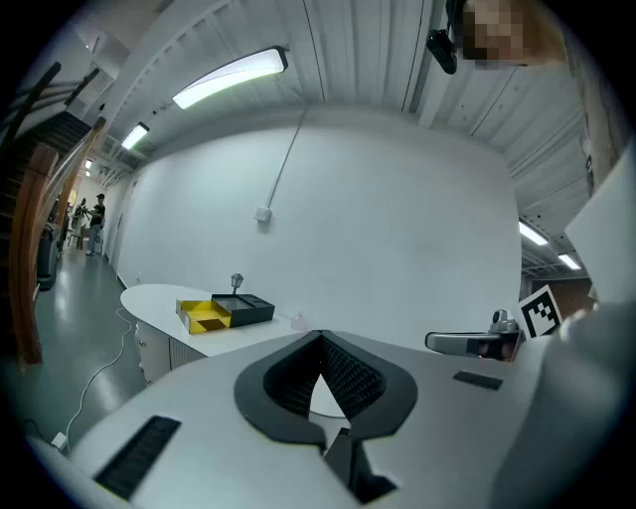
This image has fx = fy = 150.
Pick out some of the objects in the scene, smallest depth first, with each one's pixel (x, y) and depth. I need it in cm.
1. yellow and black box: [222, 311]; 59.0 cm
2. small black lantern: [237, 279]; 79.1 cm
3. white wall socket: [262, 214]; 90.7 cm

